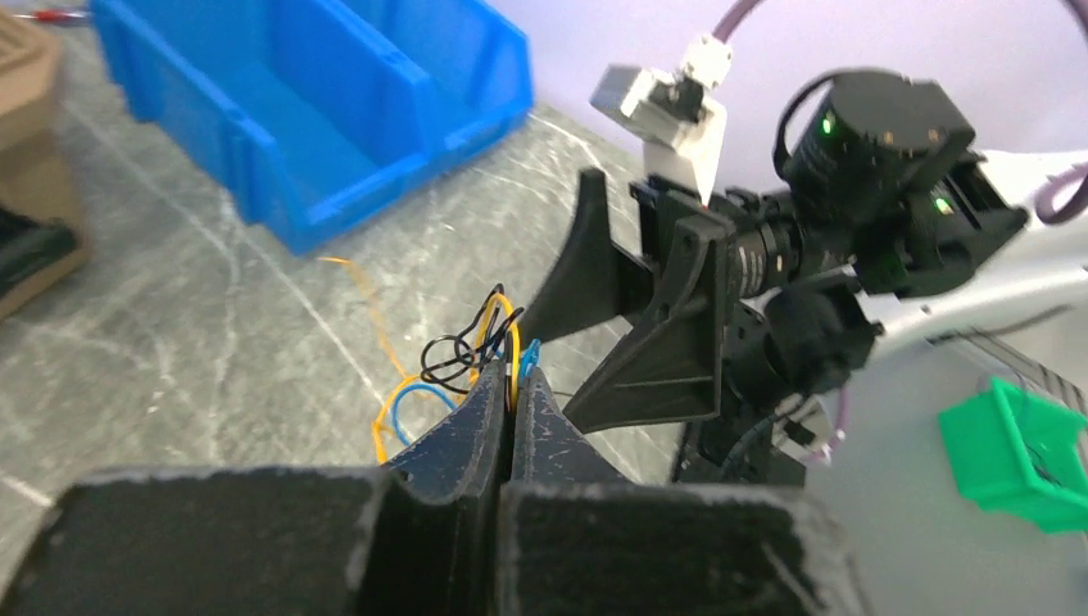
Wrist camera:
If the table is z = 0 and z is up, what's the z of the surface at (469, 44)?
It's 6.9 cm up.
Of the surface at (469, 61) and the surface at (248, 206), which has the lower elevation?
The surface at (248, 206) is lower.
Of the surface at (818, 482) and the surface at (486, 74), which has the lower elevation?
The surface at (818, 482) is lower.
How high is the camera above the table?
The camera is at 40.6 cm.
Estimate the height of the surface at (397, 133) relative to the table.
Its height is 5.6 cm.
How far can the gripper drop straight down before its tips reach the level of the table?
I'd estimate 27.8 cm.
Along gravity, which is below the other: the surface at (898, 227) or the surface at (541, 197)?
The surface at (541, 197) is lower.
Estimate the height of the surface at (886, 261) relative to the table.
It's 24.7 cm up.
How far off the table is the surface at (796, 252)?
Its height is 23.7 cm.
